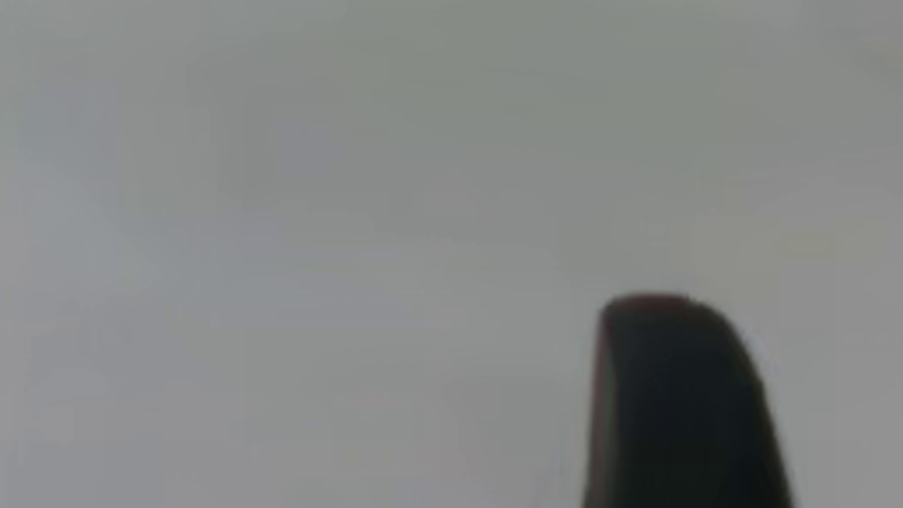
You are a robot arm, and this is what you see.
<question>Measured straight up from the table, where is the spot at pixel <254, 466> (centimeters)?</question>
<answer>around 0.0 cm</answer>
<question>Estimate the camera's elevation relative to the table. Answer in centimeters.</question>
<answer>around 41.6 cm</answer>
